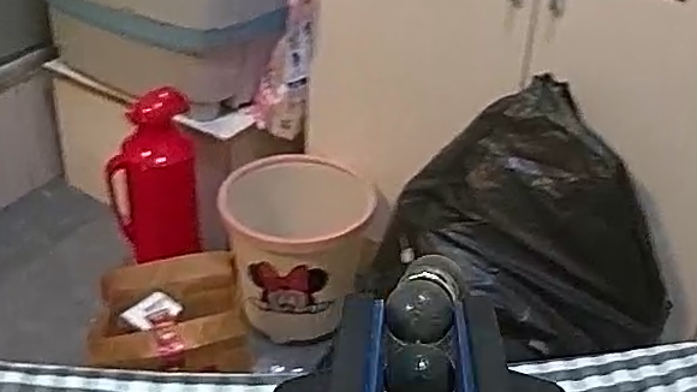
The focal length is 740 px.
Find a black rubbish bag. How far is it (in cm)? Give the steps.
Position in the image: (531, 205)
Endpoints: (425, 166), (664, 282)
Size in pixels = √((664 − 425)² + (282 − 166)²) = 266 px
Real size ≈ 34.4 cm
Distance = focal length × real size / size in pixels = 740 × 34.4 / 266 = 95.7 cm
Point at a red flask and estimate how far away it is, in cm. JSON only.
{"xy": [156, 220], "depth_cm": 109.6}
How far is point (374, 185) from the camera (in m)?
1.159
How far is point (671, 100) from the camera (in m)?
0.893
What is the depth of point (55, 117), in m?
1.403
